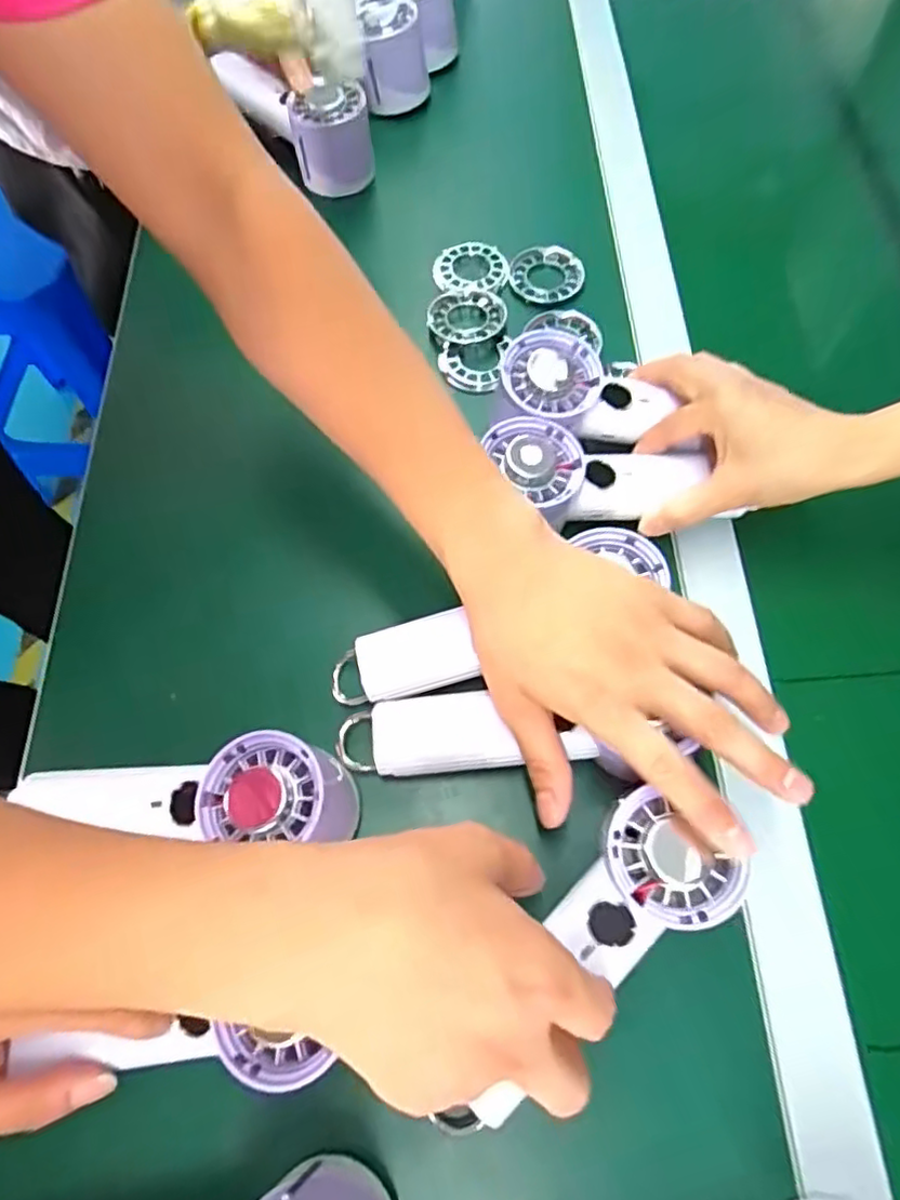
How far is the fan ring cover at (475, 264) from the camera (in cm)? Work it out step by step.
Edges: (432, 268), (509, 268)
True size ≈ 6.4 cm
Apparent size = 509 − 432 = 77 px
Focal length ≈ 660 px
Distance from the camera = focal length × true size / apparent size = 660 × 6.4 / 77 = 54.9 cm
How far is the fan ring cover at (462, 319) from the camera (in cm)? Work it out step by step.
Edges: (426, 318), (507, 318)
True size ≈ 6.3 cm
Apparent size = 507 − 426 = 81 px
Distance from the camera = focal length × true size / apparent size = 660 × 6.3 / 81 = 51.3 cm
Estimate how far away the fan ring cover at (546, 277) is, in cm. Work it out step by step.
Edges: (507, 276), (585, 276)
True size ≈ 6.3 cm
Apparent size = 585 − 507 = 78 px
Distance from the camera = focal length × true size / apparent size = 660 × 6.3 / 78 = 53.3 cm
